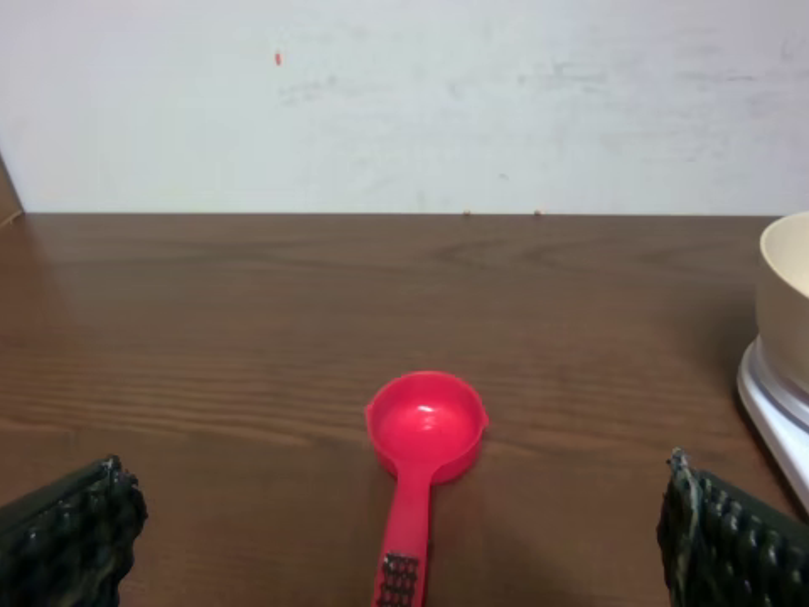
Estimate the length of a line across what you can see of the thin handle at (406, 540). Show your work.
Actual size ≈ 1.9 cm
Edge pixels: (385, 538), (427, 543)
Size in pixels = √((427 − 385)² + (543 − 538)²) = 42 px
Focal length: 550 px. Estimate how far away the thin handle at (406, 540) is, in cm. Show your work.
Depth = focal length × actual size ÷ size in pixels = 550 × 1.9 ÷ 42 = 24.9 cm
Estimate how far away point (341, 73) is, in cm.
54.9
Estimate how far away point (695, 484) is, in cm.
8.7
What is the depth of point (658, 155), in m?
0.558
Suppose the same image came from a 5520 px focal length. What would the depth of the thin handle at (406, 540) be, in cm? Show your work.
Depth = focal length × actual size ÷ size in pixels = 5520 × 1.9 ÷ 42 = 249.7 cm
